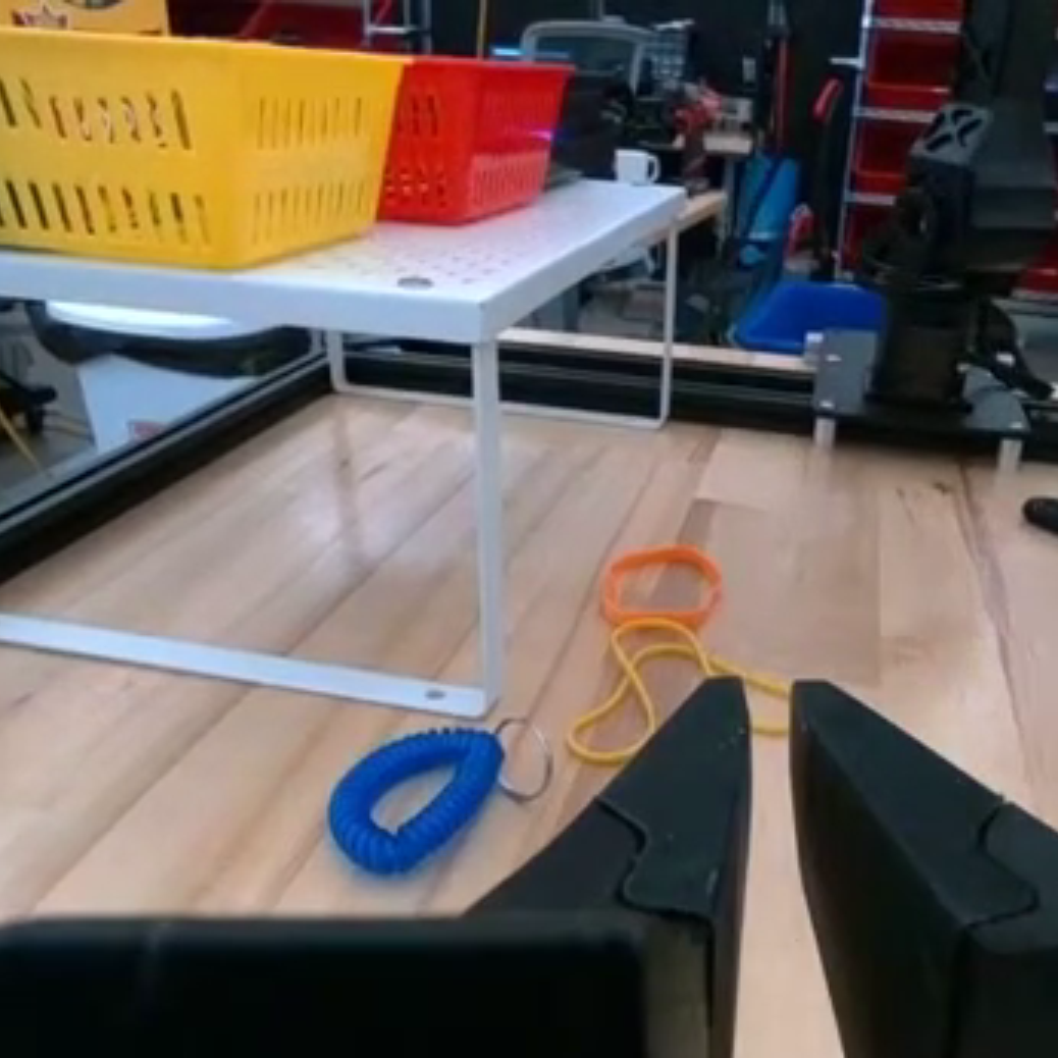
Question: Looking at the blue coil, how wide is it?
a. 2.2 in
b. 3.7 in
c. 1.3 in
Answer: a

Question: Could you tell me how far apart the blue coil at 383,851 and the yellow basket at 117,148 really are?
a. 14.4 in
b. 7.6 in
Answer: b

